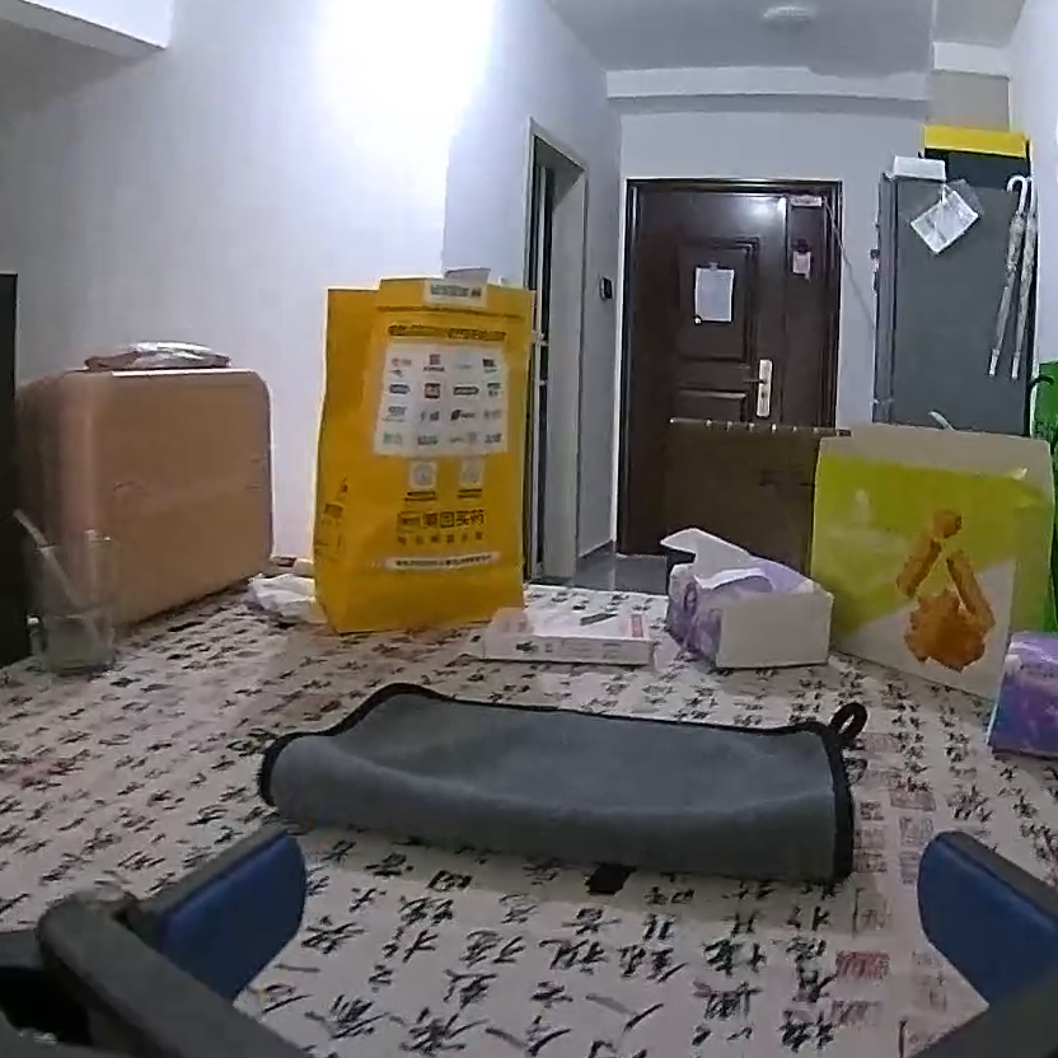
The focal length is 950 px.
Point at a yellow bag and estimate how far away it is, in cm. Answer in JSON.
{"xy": [425, 361], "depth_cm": 75.4}
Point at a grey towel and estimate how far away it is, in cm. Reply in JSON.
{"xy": [546, 768], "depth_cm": 50.5}
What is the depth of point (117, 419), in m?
0.73
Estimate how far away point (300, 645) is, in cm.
77.3
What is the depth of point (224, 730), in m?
0.57
